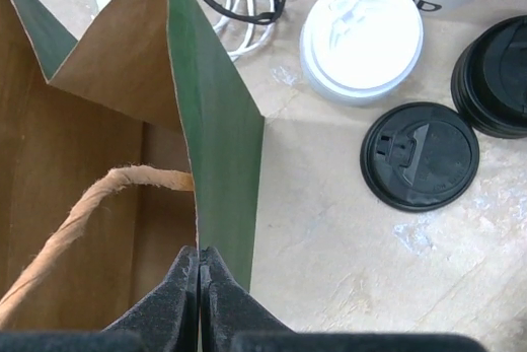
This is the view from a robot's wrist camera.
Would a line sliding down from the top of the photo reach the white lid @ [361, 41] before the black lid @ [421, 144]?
yes
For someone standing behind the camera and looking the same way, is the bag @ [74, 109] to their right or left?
left
